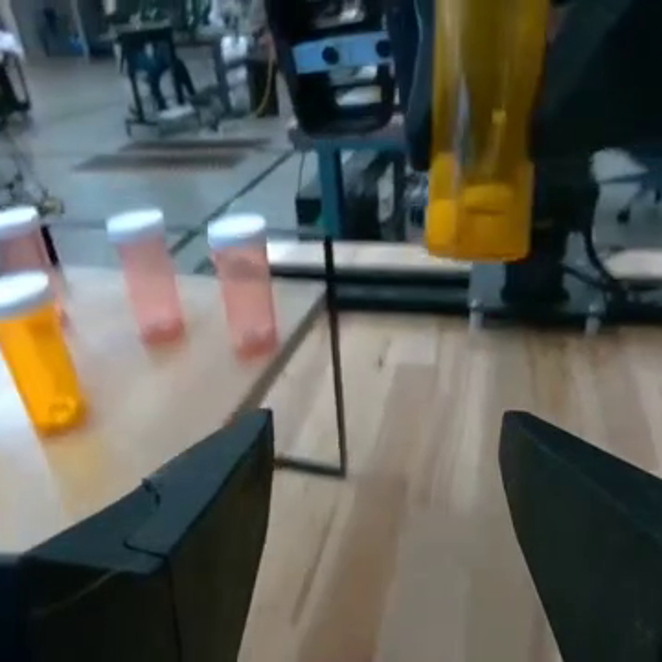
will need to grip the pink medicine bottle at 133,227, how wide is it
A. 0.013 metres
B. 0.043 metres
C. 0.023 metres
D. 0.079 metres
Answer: C.
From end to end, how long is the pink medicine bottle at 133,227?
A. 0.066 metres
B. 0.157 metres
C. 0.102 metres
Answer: A.
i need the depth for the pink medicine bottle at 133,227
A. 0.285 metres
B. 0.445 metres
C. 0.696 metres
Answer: A.
